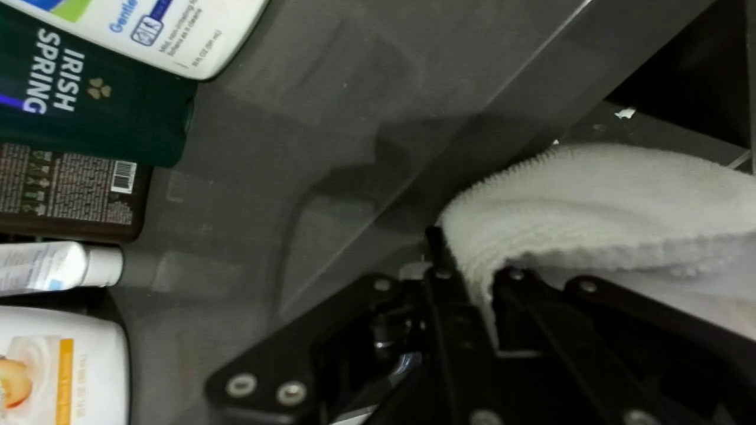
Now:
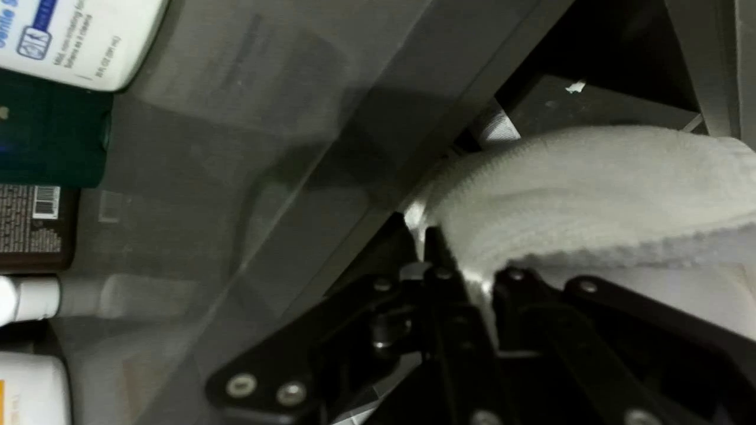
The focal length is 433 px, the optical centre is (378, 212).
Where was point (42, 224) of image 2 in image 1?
[118, 197]
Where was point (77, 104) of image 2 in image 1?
[167, 89]
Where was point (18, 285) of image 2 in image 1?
[88, 253]
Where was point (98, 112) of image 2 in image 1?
[183, 98]
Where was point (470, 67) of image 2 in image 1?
[571, 93]
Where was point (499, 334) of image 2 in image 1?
on the gripper
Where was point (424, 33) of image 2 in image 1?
[545, 61]
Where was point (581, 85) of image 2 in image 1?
[631, 111]
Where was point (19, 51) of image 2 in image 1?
[132, 36]
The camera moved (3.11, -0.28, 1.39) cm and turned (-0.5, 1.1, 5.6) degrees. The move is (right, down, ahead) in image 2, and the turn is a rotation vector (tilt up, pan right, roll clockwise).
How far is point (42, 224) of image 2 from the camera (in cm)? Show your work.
In image 1: (118, 197)
Lens distortion: small
Corrected for the turn = (118, 197) rotated by (0.5, -1.1, -5.6) degrees = (106, 219)
Parallax in x = 106 - 42 = 64 px
Pixels from centre = 106 - 378 = -272 px
Depth = (focal length · move right - pixels from centre · move ahead) / parallax = (433 · 3.11 - (-272) · 1.39) / 64 = (1346.63 - (-378.08)) / 64 = 1724.71 / 64 = 26.9 cm
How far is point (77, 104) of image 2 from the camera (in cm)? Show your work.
In image 1: (167, 89)
Lens distortion: small
Corrected for the turn = (167, 89) rotated by (0.5, -1.1, -5.6) degrees = (145, 106)
Parallax in x = 145 - 77 = 68 px
Pixels from centre = 145 - 378 = -233 px
Depth = (focal length · move right - pixels from centre · move ahead) / parallax = (433 · 3.11 - (-233) · 1.39) / 68 = (1346.63 - (-323.87)) / 68 = 1670.5 / 68 = 24.6 cm
